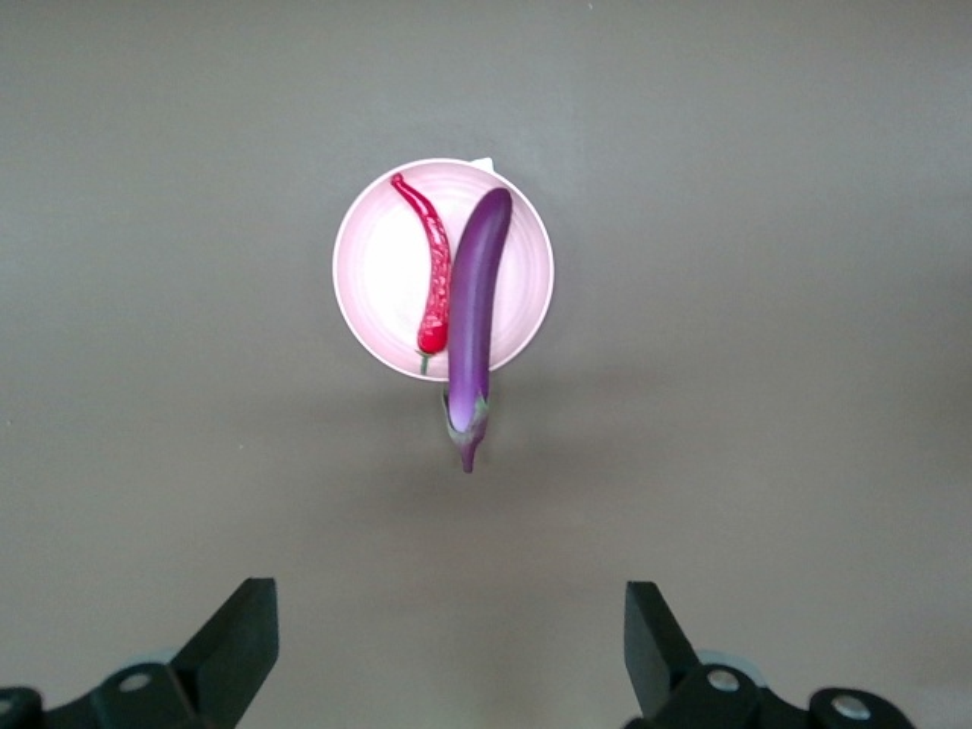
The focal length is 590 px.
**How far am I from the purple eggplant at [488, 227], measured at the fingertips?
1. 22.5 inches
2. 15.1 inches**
2

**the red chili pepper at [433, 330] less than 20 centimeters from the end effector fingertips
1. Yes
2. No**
2

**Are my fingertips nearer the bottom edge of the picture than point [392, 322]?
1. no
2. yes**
2

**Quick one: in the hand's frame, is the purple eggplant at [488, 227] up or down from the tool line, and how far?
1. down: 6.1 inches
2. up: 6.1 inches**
2

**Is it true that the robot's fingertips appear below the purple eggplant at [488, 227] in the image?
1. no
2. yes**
2

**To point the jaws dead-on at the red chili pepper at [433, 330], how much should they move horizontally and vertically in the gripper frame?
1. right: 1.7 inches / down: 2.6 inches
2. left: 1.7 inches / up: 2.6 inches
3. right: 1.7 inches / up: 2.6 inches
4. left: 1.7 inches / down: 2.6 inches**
2

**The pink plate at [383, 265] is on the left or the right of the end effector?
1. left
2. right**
1

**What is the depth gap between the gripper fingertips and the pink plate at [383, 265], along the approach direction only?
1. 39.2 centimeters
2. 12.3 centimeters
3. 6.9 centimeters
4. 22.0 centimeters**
1

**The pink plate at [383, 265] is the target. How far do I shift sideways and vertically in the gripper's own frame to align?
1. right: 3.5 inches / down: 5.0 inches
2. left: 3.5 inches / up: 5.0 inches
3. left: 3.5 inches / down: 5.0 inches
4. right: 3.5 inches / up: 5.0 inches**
2

